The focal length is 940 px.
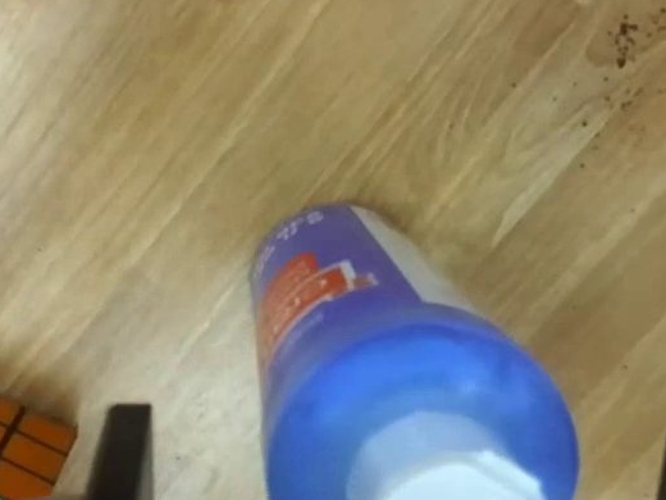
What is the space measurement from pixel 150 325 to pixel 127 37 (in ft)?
0.270

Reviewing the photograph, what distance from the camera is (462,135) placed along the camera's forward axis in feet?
0.902

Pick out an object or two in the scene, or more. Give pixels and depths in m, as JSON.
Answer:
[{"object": "bottle", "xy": [419, 385], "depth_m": 0.137}]

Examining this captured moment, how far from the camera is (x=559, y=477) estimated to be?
14.2 centimetres

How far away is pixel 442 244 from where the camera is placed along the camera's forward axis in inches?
11.03

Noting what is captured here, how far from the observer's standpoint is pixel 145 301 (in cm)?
27.4

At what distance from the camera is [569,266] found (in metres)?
0.285

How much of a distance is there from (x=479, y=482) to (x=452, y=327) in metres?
0.029

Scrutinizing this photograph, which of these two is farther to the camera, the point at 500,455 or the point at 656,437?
the point at 656,437

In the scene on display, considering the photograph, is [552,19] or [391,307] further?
[552,19]

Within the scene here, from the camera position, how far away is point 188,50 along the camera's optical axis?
0.864 feet

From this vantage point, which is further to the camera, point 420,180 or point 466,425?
point 420,180

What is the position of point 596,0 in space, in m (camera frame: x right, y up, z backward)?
(0.071, 0.068, -0.273)

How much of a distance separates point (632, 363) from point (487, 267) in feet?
0.178

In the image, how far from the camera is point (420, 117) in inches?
10.74

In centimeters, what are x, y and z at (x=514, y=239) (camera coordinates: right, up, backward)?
(5.2, 0.3, -28.2)

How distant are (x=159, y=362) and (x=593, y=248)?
0.132m

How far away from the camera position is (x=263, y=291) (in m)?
0.229
